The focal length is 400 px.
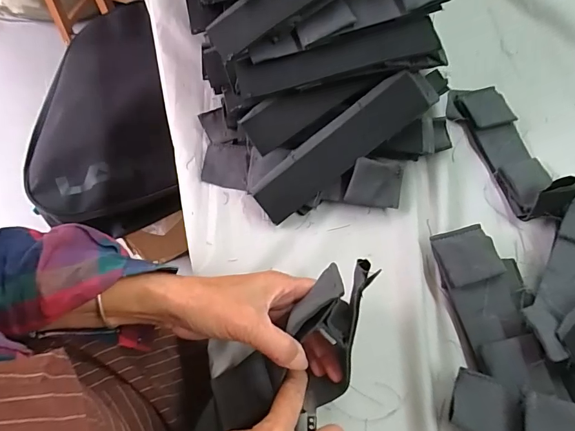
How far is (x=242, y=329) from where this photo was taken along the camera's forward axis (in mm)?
273

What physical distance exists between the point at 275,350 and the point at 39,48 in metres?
1.871

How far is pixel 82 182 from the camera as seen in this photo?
0.761 meters

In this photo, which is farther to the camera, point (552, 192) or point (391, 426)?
point (552, 192)

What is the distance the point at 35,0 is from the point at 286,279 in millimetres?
1708

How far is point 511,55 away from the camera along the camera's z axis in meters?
0.494

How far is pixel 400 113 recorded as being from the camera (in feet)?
1.238

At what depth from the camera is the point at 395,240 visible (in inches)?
15.14

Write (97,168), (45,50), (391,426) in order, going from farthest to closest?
(45,50)
(97,168)
(391,426)

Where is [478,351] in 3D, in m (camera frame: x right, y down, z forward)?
(0.157, 0.112, 0.327)

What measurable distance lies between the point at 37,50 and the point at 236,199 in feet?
5.583

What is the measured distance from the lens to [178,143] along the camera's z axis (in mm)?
437

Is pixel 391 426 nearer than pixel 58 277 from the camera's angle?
No

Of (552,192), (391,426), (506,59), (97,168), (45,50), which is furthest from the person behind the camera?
(45,50)

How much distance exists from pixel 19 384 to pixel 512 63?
0.573 meters

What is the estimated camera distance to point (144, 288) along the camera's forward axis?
0.949 ft

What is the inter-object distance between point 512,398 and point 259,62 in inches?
13.91

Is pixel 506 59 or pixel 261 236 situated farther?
pixel 506 59

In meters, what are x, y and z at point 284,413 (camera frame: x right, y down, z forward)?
(-0.002, 0.133, 0.267)

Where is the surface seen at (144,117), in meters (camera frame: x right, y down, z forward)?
(-0.303, -0.208, 0.844)

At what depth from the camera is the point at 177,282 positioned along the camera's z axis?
29.4cm

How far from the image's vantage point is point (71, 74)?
2.871ft

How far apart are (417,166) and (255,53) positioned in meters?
0.201
